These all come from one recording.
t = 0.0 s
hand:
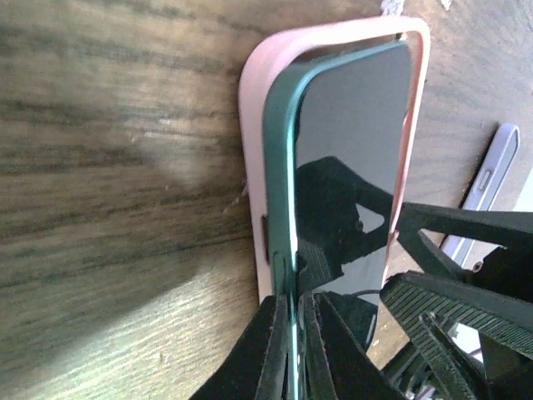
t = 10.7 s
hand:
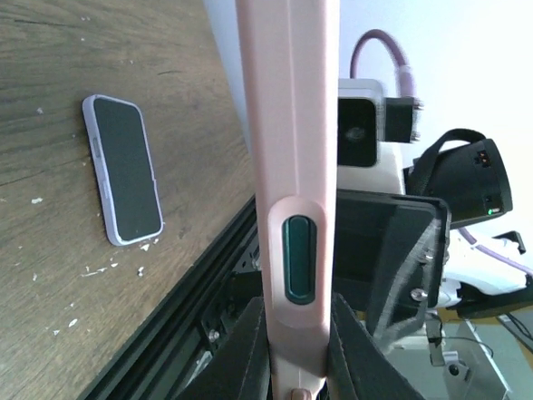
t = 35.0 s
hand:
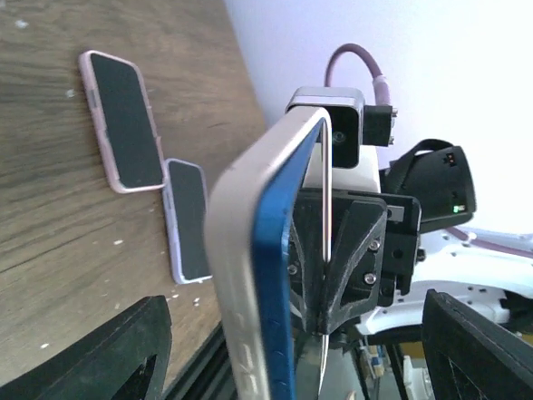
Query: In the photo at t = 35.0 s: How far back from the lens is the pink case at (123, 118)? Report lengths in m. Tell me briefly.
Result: The pink case at (123, 118) sits 0.379 meters from the camera.
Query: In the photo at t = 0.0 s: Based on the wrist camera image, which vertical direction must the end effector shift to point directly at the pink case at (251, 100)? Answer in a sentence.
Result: To point straight at the pink case at (251, 100), the robot's hand shifts in its camera picture up.
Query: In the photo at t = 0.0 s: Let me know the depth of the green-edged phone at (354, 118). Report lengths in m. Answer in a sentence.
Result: In camera coordinates, the green-edged phone at (354, 118) has a depth of 0.098 meters.
